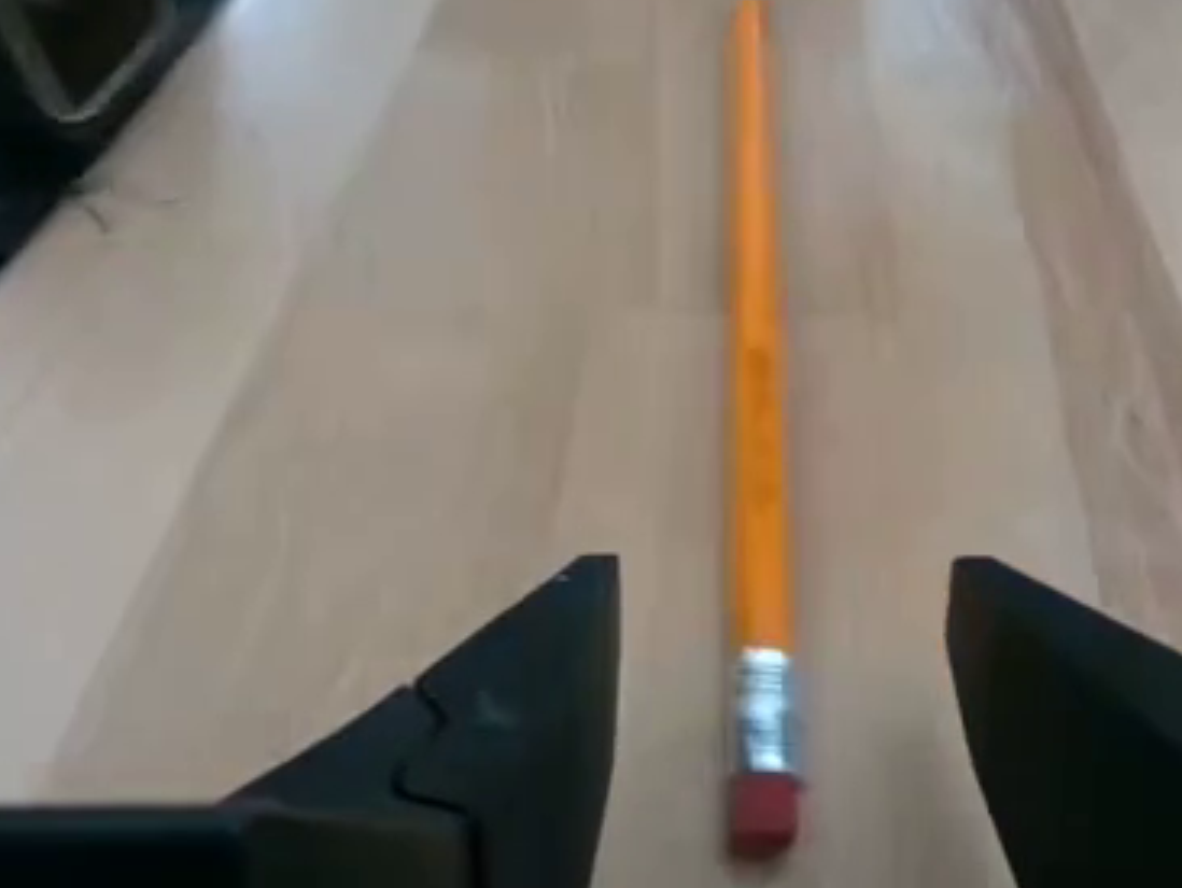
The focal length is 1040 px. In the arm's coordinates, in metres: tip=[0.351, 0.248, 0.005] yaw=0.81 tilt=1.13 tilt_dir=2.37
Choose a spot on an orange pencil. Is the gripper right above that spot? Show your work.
Orange pencil: at (760, 579)
Where the gripper would land: (772, 658)
Offset right in the picture ≈ -0.001 m
Offset up in the picture ≈ 0.010 m
Picture right, in the arm's axes = (cos(yaw), sin(yaw)) = (cos(0.81), sin(0.81)) = (0.689, 0.724)
Picture up, in the arm's axes = (-sin(yaw), cos(yaw)) = (-0.724, 0.689)
Move = offset right * picture right + offset up * picture up = -0.001 * (0.689, 0.724) + 0.010 * (-0.724, 0.689) = (-0.008, 0.006) m
New position = tip + move = (0.351, 0.248) + (-0.008, 0.006) = (0.343, 0.254) m
Distance to move = sqrt((-0.008)^2 + 0.006^2) = 0.010 m
Lined up (within 0.02 m)? 0.010 < 0.02, so yes
